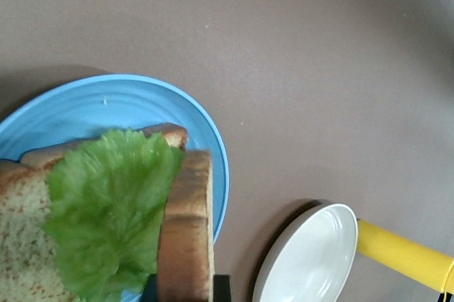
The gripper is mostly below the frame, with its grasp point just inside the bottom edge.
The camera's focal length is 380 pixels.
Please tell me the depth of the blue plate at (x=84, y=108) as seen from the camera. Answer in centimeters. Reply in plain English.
In this image, the depth of the blue plate is roughly 24 centimetres.
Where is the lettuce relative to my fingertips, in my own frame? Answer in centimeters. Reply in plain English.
The move that takes the tool tip to the lettuce, in its own frame, is 5 centimetres left, 4 centimetres up and 5 centimetres forward.
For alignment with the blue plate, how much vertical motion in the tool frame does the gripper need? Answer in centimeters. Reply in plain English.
To line the gripper up with the blue plate in its own frame, it must move 8 centimetres up.
